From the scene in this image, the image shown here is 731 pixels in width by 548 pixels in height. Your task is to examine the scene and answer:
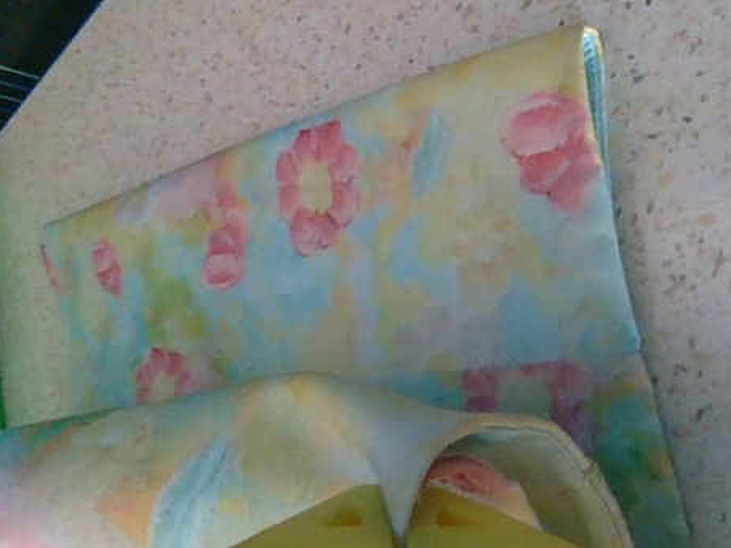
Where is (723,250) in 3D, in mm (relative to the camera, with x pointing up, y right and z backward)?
(6, 94, -160)

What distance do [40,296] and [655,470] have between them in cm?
42.0

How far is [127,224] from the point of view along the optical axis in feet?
1.11

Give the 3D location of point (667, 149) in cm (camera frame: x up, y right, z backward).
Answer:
(3.5, 8.4, -17.0)

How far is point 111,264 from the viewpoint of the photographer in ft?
1.15

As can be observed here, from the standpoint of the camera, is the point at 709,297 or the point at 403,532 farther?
the point at 709,297

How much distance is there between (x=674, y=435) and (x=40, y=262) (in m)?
0.43

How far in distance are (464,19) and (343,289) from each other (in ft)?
0.35

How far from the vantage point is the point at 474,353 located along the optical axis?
7.95 inches

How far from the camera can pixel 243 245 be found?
0.28 meters

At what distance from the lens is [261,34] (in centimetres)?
29.1

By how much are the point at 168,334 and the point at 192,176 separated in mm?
79

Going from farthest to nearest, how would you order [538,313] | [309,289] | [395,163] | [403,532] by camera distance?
[309,289], [395,163], [538,313], [403,532]

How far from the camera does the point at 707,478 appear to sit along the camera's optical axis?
0.16m

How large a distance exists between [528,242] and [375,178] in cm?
6.5

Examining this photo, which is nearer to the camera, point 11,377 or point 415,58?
point 415,58

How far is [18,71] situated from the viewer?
1.563 feet

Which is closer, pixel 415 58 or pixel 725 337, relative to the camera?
pixel 725 337

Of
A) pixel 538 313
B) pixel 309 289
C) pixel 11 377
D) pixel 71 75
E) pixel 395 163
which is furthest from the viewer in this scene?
pixel 11 377

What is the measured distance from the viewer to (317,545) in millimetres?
72

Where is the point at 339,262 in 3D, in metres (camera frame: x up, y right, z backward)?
(0.004, -0.010, -0.241)

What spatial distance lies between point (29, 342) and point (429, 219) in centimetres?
37.2

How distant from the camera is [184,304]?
305mm
